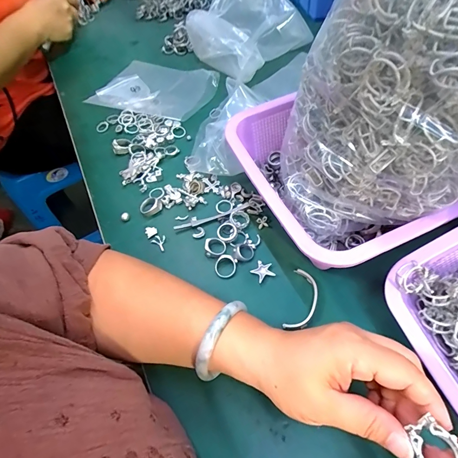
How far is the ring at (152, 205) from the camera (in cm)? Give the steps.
Opposite edges: (139, 207), (162, 207)
True size: about 3.0 cm
Size in pixels = 162 - 139 = 23 px
Focal length: about 310 px
Distance = focal length * true size / size in pixels = 310 * 3.0 / 23 = 40.4 cm
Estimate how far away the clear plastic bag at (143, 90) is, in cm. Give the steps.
Opposite edges: (83, 101), (219, 74)
True size: about 23.9 cm
Size in pixels = sqrt((219 - 83)^2 + (101 - 74)^2) = 139 px
Distance = focal length * true size / size in pixels = 310 * 23.9 / 139 = 53.3 cm
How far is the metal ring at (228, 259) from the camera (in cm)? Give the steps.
Opposite edges: (225, 254), (225, 279)
True size: about 2.7 cm
Size in pixels = 279 - 254 = 25 px
Distance = focal length * true size / size in pixels = 310 * 2.7 / 25 = 33.5 cm
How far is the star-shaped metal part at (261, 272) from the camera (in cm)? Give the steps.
Opposite edges: (251, 273), (271, 263)
True size: about 2.5 cm
Size in pixels = sqrt((271 - 251)^2 + (273 - 263)^2) = 22 px
Distance = focal length * true size / size in pixels = 310 * 2.5 / 22 = 35.2 cm
